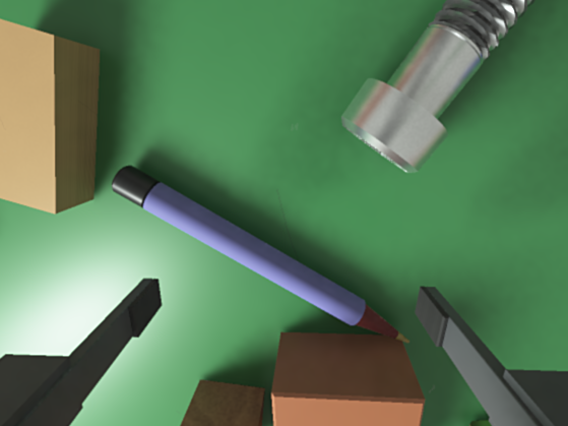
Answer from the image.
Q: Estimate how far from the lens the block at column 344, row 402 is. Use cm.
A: 10.8
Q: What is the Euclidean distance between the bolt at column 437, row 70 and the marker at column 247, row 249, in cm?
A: 8.7
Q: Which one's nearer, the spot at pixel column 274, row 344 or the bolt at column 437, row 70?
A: bolt at column 437, row 70
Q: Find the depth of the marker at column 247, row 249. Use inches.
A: 4.7
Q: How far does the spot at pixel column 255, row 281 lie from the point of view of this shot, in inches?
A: 5.4
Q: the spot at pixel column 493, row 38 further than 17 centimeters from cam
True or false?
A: false
